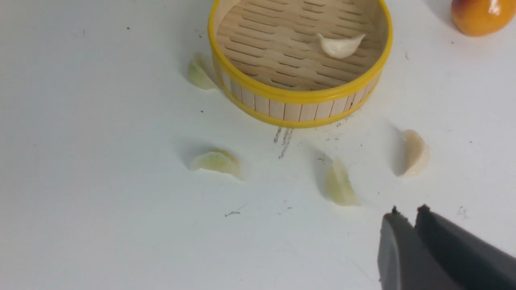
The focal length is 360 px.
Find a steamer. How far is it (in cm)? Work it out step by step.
Pixel: (298, 96)
Edges: (213, 64), (384, 64)
Apparent size = 384 - 213 = 171 px
Real size ≈ 19.9 cm
Distance = focal length · real size / apparent size = 360 · 19.9 / 171 = 41.9 cm
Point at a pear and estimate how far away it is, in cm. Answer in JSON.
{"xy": [479, 14], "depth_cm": 47.2}
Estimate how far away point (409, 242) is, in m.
0.091
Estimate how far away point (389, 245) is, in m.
0.093
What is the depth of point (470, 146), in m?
0.437
